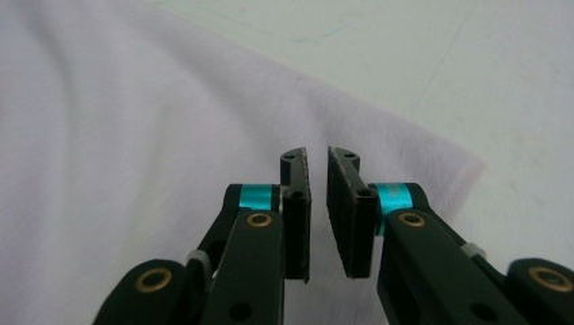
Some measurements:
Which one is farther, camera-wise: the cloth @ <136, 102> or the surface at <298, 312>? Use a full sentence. Given the cloth @ <136, 102> and the surface at <298, 312>, the farther one from the lens is the cloth @ <136, 102>.
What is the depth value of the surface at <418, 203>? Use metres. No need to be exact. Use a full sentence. The surface at <418, 203> sits 0.07 m from the camera.
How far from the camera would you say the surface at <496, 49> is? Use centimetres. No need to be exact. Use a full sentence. The estimated depth of the surface at <496, 49> from the camera is 19 cm.
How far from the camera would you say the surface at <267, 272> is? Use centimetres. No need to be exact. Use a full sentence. Seen from the camera, the surface at <267, 272> lies at a depth of 5 cm.
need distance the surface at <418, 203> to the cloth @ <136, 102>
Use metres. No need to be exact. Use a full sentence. The Euclidean distance from the surface at <418, 203> to the cloth @ <136, 102> measures 0.17 m.
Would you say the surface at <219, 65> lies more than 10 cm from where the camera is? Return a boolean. True
